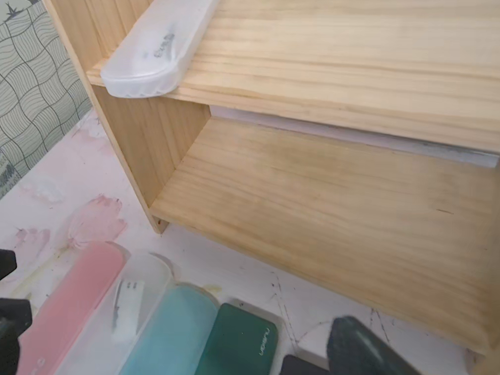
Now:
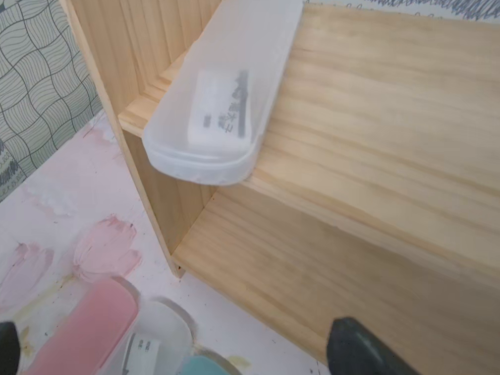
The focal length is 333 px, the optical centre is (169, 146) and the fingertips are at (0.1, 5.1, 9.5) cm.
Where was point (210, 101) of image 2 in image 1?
[148, 43]
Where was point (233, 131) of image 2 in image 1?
[163, 56]
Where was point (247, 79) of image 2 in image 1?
[175, 27]
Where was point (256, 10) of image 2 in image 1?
out of view
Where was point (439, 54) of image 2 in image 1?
out of view
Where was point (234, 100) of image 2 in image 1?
[165, 40]
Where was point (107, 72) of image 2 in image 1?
[74, 37]
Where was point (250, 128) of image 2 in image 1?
[174, 52]
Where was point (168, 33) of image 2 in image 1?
[121, 12]
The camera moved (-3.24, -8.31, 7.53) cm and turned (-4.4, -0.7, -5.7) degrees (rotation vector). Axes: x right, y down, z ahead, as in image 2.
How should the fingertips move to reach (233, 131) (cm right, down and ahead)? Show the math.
Match in image 1: (163, 56)
Lens distortion: small, but non-square pixels can throw off triangulation
Estimated depth ≈ 20.0 cm
Right of the camera = (x - centre x) · depth / focal length = (233 - 169) · 20.0 / 333 = 3.8 cm
Down from the camera = (y - centre y) · depth / focal length = (131 - 146) · 20.0 / 333 = -0.9 cm
Offset = (right, down, depth) - fingertips = (3.8, -0.9, 20.0) - (0.1, 5.1, 9.5) = (3.7, -6.0, 10.5) cm
Between the fingers? no
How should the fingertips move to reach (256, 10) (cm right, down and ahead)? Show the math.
Match in image 1: out of view, so can't triangulate
Estimated depth ≈ 29.3 cm
Right of the camera ≈ 7.7 cm
Down from the camera ≈ -11.2 cm
Offset = (right, down, depth) - fingertips = (7.7, -11.2, 29.3) - (0.1, 5.1, 9.5) = (7.6, -16.3, 19.8) cm
Between the fingers? no
